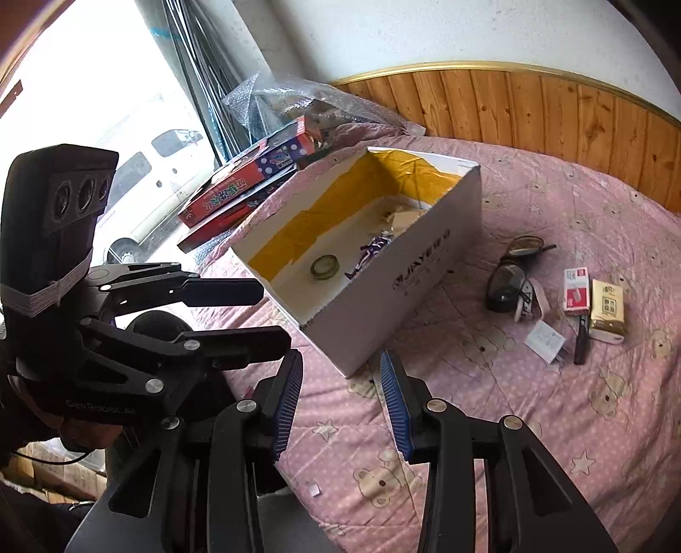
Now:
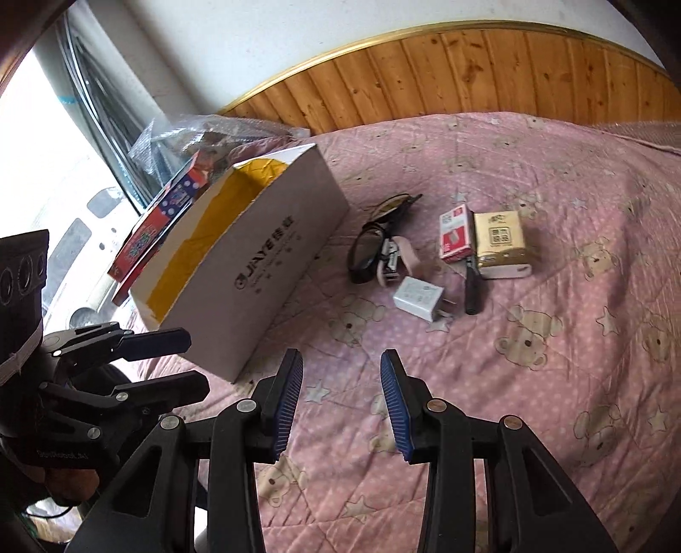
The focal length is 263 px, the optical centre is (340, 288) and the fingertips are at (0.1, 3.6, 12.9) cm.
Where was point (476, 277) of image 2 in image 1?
[585, 335]
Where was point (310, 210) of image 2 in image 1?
[461, 226]
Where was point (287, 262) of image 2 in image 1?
[432, 271]
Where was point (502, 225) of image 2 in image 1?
[611, 297]
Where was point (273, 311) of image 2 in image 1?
[406, 314]
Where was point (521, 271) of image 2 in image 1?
[616, 339]
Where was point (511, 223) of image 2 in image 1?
[618, 297]
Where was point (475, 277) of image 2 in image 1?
[585, 335]
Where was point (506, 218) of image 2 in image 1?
[614, 291]
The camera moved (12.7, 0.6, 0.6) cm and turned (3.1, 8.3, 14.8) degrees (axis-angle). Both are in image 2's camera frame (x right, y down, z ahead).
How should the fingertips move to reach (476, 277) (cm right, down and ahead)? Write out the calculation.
Same point in image 1: (585, 335)
Lens distortion: too large to triangulate
Estimated depth ~ 23.1 cm
Right of the camera ~ 13.2 cm
Down from the camera ~ -1.1 cm
From the fingertips = (right, down, depth) - fingertips = (13.2, -1.1, 23.1) - (0.1, 3.6, 12.9) = (13.1, -4.7, 10.2) cm
Between the fingers? no
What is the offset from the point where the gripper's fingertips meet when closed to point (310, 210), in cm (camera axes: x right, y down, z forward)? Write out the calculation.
Same point in image 1: (461, 226)
Lens distortion: too large to triangulate
Estimated depth ~ 32.6 cm
Right of the camera ~ -3.8 cm
Down from the camera ~ -10.1 cm
From the fingertips = (right, down, depth) - fingertips = (-3.8, -10.1, 32.6) - (0.1, 3.6, 12.9) = (-3.9, -13.7, 19.7) cm
Between the fingers? no
